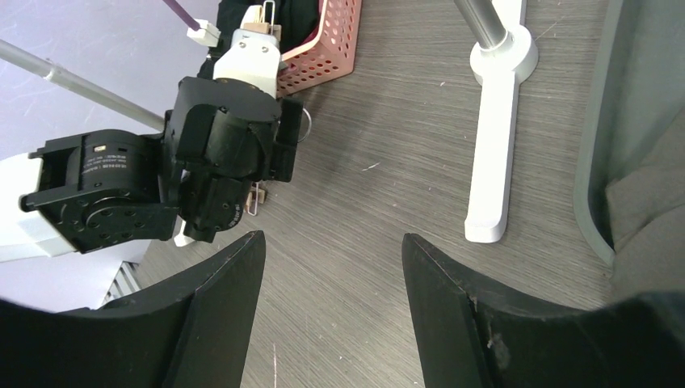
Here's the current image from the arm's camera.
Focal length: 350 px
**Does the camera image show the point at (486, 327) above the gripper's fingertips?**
no

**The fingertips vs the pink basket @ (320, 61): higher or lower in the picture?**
lower

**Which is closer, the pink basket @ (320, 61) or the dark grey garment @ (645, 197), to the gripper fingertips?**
the dark grey garment

